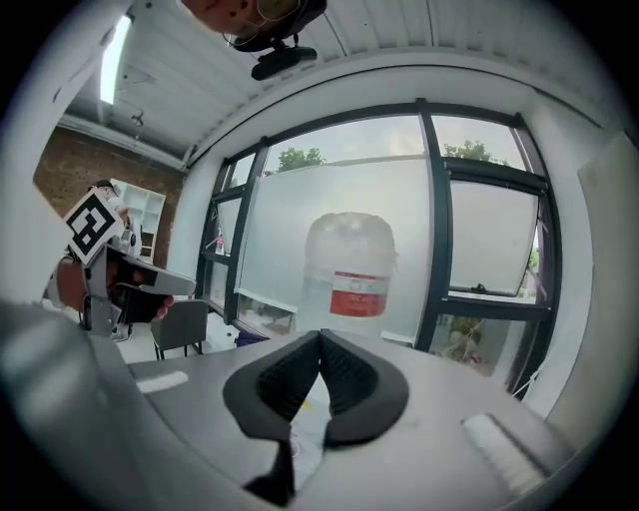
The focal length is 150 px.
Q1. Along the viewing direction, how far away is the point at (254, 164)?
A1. 1449 millimeters

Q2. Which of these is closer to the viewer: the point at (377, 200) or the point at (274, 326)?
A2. The point at (377, 200)

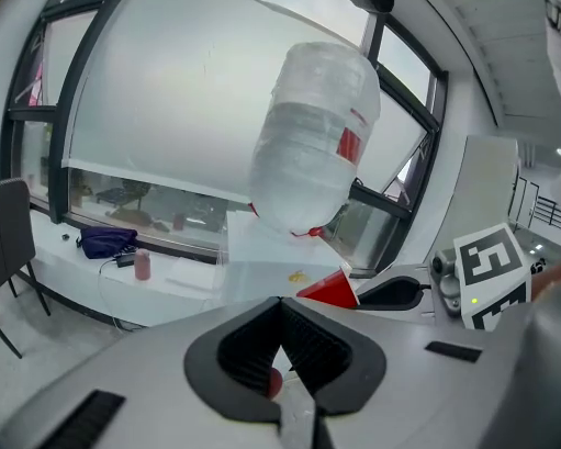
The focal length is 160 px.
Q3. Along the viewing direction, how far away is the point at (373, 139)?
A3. 1030 millimeters

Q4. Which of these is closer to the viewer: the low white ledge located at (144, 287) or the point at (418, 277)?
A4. The point at (418, 277)

